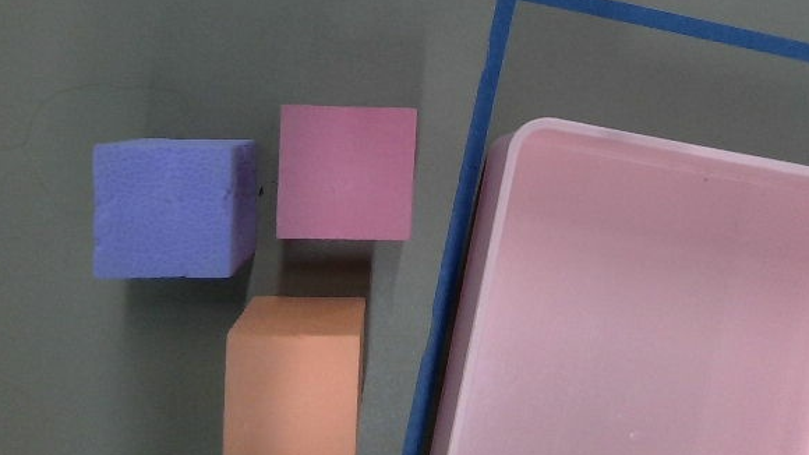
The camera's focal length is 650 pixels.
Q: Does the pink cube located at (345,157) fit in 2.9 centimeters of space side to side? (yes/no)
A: No.
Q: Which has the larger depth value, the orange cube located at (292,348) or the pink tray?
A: pink tray
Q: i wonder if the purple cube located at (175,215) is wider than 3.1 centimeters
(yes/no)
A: Yes.
